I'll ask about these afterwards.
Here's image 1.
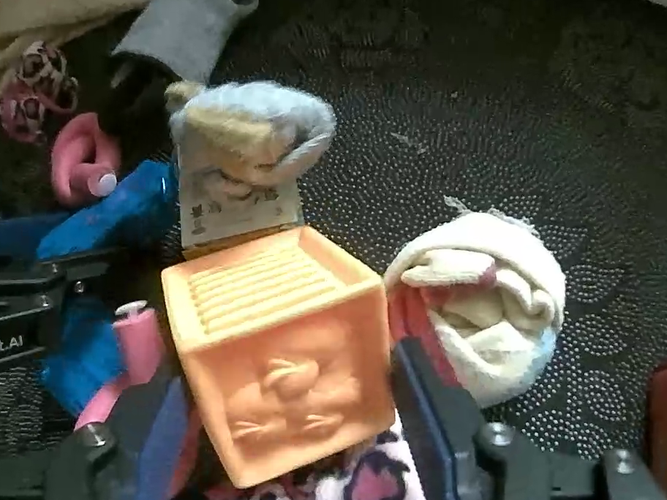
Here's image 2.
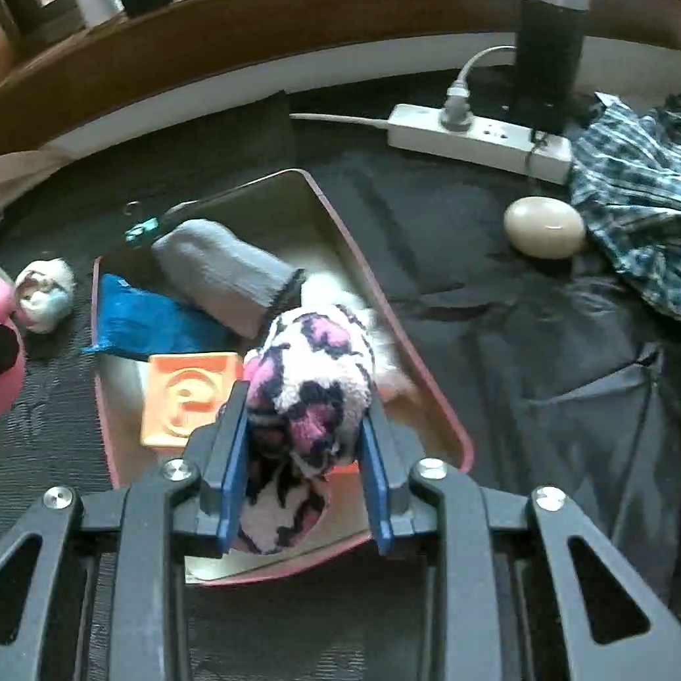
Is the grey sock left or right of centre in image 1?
Left.
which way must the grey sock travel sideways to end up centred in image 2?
Right.
